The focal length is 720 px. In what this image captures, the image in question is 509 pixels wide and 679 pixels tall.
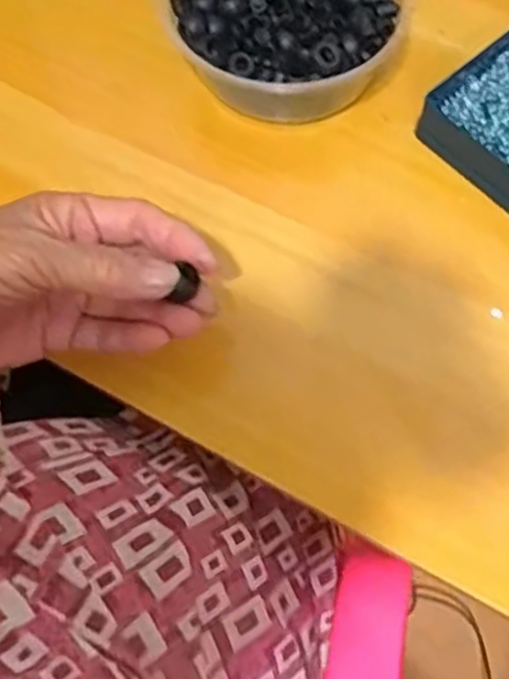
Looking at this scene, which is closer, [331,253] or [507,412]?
[507,412]

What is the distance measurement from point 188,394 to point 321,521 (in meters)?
0.116

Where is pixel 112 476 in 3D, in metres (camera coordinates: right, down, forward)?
(-0.063, 0.061, 0.350)

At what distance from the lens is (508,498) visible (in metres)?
0.340

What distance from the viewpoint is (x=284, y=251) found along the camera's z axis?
394 mm

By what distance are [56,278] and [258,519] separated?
16.9cm

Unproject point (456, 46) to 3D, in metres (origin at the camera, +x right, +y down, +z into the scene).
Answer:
(0.132, -0.192, 0.439)

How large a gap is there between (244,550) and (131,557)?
0.198ft

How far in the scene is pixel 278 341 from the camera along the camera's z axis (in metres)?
0.381

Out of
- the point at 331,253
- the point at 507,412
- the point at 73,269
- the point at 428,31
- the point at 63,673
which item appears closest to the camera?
the point at 63,673

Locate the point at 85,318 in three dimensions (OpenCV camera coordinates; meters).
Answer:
(-0.077, -0.011, 0.347)

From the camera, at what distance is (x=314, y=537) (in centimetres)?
42.1

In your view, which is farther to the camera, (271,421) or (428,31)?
(428,31)

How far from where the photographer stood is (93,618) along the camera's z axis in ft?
0.958

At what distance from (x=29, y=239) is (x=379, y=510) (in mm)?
196

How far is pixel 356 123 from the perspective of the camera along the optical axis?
0.420 metres

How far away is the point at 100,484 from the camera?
341mm

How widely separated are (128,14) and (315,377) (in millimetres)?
274

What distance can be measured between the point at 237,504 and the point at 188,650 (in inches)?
3.32

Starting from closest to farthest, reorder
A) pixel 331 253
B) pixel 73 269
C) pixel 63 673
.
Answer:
1. pixel 63 673
2. pixel 73 269
3. pixel 331 253

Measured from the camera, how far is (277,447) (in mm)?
364

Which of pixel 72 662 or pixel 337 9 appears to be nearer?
pixel 72 662

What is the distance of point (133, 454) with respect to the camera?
1.234 feet
